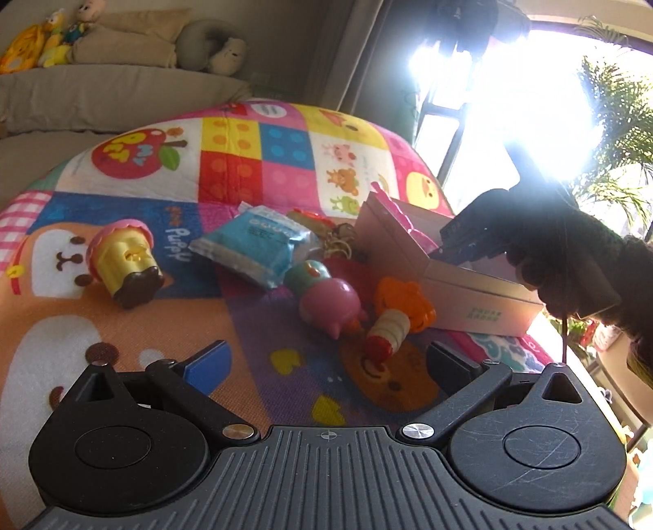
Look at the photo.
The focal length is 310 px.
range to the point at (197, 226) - 31 centimeters
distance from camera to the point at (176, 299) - 21 centimeters
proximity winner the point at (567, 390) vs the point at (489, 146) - the point at (567, 390)
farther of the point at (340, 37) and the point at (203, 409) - the point at (340, 37)
